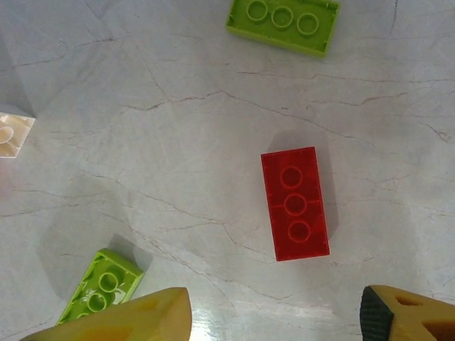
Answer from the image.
Sweeping upward from the bottom border of the picture, would the loose cream brick at (13, 135) be reached after the loose red brick at (294, 203)? -> Yes
Suppose the picture is spun 180°: on which side of the loose red brick at (294, 203) does the loose cream brick at (13, 135) land, left or right? -> Right
In a copy of this image mirrored top-to-bottom, is the loose red brick at (294, 203) to the left or right of the loose cream brick at (13, 135)? -> Right
